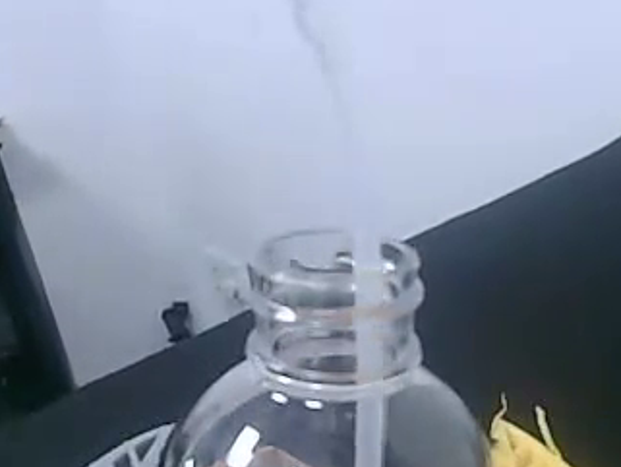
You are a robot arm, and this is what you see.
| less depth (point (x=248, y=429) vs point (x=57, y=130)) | Point (x=248, y=429) |
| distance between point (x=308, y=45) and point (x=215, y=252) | 0.51 m |
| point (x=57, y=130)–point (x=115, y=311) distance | 0.37 m |
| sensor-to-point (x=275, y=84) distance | 1.25 m |
